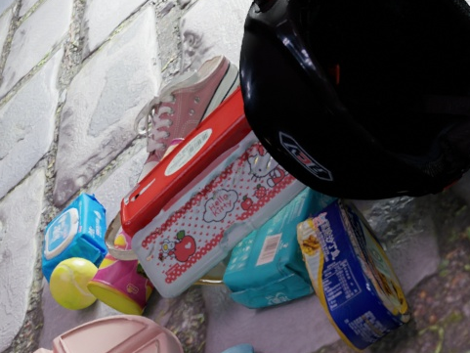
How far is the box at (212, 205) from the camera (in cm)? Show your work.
Endpoints: (136, 257), (262, 145)
Actual size ≈ 17.0 cm
Size in pixels = √((262 - 136)² + (257 - 145)²) = 169 px
Focal length ≈ 900 px
Depth = focal length × actual size / size in pixels = 900 × 17.0 / 169 = 90.5 cm
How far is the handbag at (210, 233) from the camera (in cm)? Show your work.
Endpoints: (148, 278), (279, 165)
Actual size ≈ 19.1 cm
Size in pixels = √((279 - 148)² + (278 - 165)²) = 173 px
Depth = focal length × actual size / size in pixels = 900 × 19.1 / 173 = 99.4 cm
